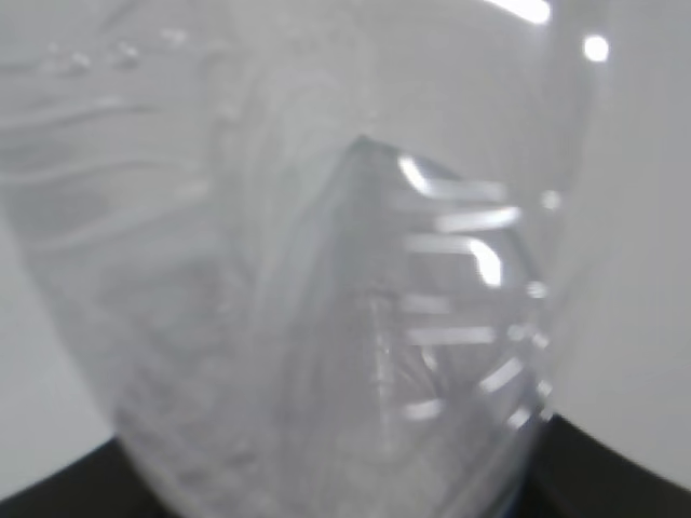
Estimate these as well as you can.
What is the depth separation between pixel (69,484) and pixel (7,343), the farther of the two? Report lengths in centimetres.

22.4

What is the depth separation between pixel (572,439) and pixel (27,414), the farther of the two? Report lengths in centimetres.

20.9

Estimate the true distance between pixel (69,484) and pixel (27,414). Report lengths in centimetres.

26.6

